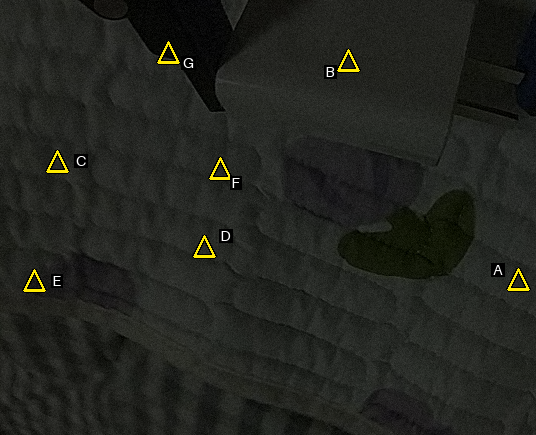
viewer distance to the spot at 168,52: 97 mm
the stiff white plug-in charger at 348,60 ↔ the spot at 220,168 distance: 80 mm
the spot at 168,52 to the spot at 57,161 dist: 86 mm
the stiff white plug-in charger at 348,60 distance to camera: 98 mm
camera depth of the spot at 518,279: 152 mm
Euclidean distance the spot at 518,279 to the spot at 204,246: 112 mm
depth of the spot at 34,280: 180 mm
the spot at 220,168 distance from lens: 170 mm
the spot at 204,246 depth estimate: 178 mm
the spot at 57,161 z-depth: 163 mm
